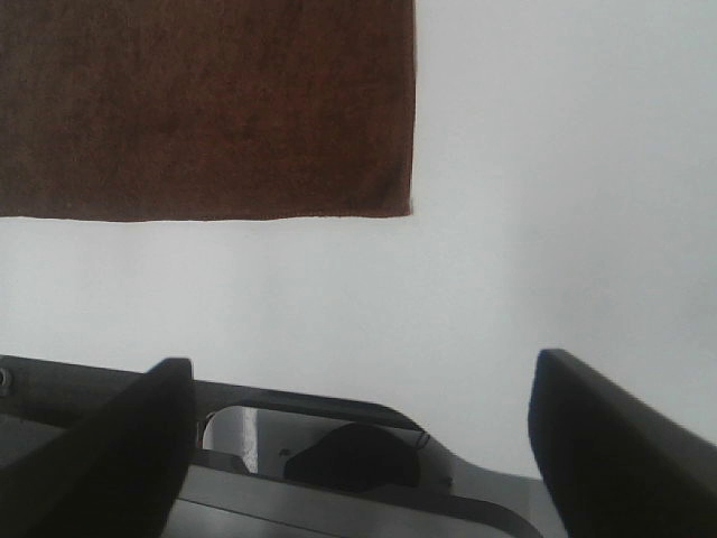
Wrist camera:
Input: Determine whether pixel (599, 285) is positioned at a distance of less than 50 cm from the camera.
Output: yes
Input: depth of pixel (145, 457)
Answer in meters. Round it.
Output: Roughly 0.09 m from the viewpoint.
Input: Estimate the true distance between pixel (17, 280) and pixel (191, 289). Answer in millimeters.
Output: Straight line: 151 mm.
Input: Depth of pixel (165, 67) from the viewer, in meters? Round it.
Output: About 0.35 m.
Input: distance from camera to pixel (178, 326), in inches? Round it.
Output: I'd say 14 in.
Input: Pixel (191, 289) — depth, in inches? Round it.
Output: Somewhere near 14 in.
